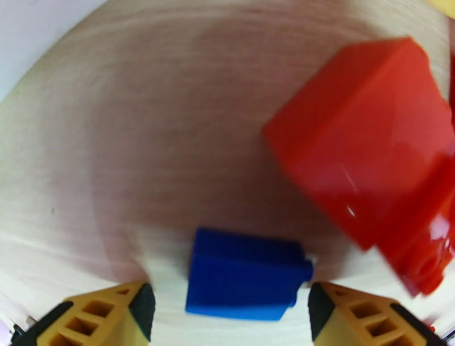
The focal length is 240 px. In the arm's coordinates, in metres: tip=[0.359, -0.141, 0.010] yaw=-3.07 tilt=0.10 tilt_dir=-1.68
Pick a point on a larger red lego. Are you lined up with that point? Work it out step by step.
Larger red lego: at (363, 165)
Where the gripper would land: (235, 295)
Offset right in the image: about 0.021 m
Offset up in the image: about 0.067 m
Image right, in the arm's axes = (cos(yaw), sin(yaw)) = (cos(-3.07), sin(-3.07)) = (-0.997, -0.072)
Image up, in the arm's axes = (-sin(yaw), cos(yaw)) = (0.072, -0.997)
Move = offset right * image right + offset up * image up = 0.021 * (-0.997, -0.072) + 0.067 * (0.072, -0.997) = (-0.016, -0.068) m
Target = tip + move = (0.359, -0.141) + (-0.016, -0.068) = (0.343, -0.209) m
Distance to move = sqrt((-0.016)^2 + (-0.068)^2) = 0.070 m
Lined up (within 0.02 m)? 0.070 >= 0.02, so no
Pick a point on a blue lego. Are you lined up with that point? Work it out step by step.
Blue lego: at (245, 280)
Where the gripper would land: (235, 295)
Offset right in the image: about 0.003 m
Offset up in the image: about 0.022 m
Image right, in the arm's axes = (cos(yaw), sin(yaw)) = (cos(-3.07), sin(-3.07)) = (-0.997, -0.072)
Image up, in the arm's axes = (-sin(yaw), cos(yaw)) = (0.072, -0.997)
Move = offset right * image right + offset up * image up = 0.003 * (-0.997, -0.072) + 0.022 * (0.072, -0.997) = (-0.001, -0.022) m
Target = tip + move = (0.359, -0.141) + (-0.001, -0.022) = (0.358, -0.163) m
Distance to move = sqrt((-0.001)^2 + (-0.022)^2) = 0.022 m
Lined up (within 0.02 m)? 0.022 >= 0.02, so no
